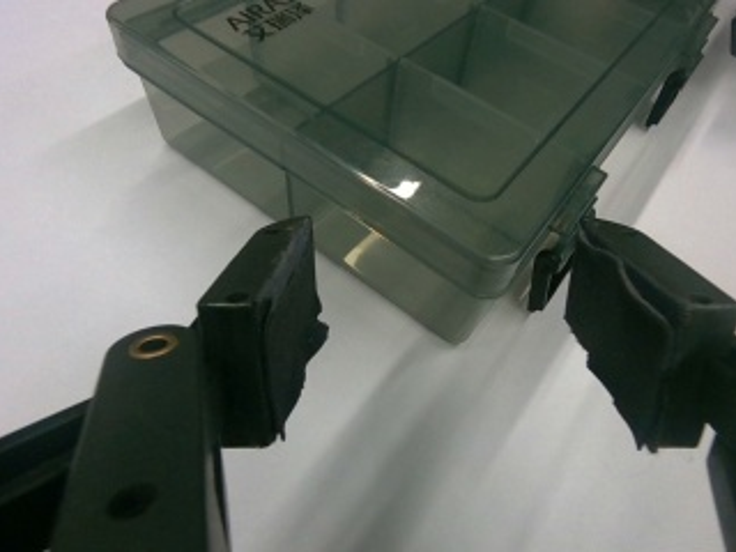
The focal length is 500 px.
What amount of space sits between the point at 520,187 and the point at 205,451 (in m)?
0.09

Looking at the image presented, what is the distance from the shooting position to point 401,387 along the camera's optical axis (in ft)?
0.45

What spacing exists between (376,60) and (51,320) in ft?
0.38

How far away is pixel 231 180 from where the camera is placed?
0.554ft

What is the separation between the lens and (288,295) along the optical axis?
0.09 m

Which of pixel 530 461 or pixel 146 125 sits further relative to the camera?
pixel 146 125

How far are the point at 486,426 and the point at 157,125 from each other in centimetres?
14.6

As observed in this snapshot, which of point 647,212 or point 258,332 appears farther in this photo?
point 647,212

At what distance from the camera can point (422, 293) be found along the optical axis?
0.14m

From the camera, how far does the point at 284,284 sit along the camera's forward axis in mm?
84

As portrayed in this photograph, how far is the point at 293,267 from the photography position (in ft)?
0.29

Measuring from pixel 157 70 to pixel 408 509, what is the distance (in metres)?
0.14

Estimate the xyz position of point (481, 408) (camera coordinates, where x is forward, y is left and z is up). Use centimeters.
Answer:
(13.4, -3.1, -3.6)

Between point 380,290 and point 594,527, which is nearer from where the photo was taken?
point 594,527

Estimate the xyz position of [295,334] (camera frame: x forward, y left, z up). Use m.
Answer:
(0.090, 0.013, -0.010)

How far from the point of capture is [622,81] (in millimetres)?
148

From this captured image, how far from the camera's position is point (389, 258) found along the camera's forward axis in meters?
0.14

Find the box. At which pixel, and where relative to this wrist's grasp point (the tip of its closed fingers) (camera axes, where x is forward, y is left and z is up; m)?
(417,104), offset (0.044, 0.004, 0.055)
